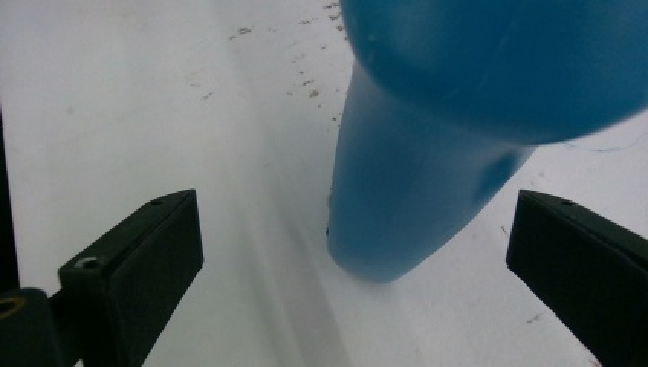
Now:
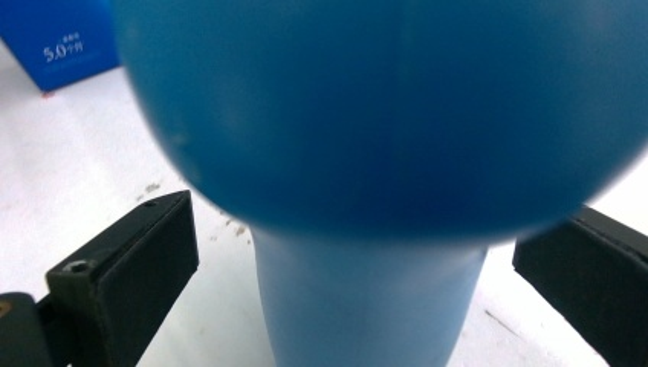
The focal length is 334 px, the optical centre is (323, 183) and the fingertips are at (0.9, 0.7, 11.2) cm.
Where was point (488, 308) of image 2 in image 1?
[504, 225]
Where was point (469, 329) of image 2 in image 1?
[481, 234]
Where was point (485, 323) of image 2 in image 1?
[497, 235]
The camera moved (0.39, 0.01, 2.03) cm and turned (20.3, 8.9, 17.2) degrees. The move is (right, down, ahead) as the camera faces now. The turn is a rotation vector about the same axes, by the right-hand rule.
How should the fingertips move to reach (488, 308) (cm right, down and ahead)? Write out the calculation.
Same point in image 1: (504, 225)
Lens distortion: small, but the parallax is too slight for a reliable depth
Depth by eye: about 15.5 cm
Right of the camera = (x - centre x) * depth / focal length = (488 - 323) * 15.5 / 334 = 7.7 cm
Down from the camera = (y - centre y) * depth / focal length = (308 - 183) * 15.5 / 334 = 5.8 cm
Offset = (right, down, depth) - fingertips = (7.7, 5.8, 15.5) - (0.9, 0.7, 11.2) = (6.8, 5.1, 4.3) cm
Would the fingertips close on that exact spot? no
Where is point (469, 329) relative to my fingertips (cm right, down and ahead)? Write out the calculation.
Same point in image 1: (481, 234)
Lens distortion: small, but the parallax is too slight for a reliable depth
Depth by eye: about 14.9 cm
Right of the camera = (x - centre x) * depth / focal length = (469 - 323) * 14.9 / 334 = 6.5 cm
Down from the camera = (y - centre y) * depth / focal length = (329 - 183) * 14.9 / 334 = 6.5 cm
Offset = (right, down, depth) - fingertips = (6.5, 6.5, 14.9) - (0.9, 0.7, 11.2) = (5.6, 5.8, 3.7) cm
Would the fingertips close on that exact spot? no
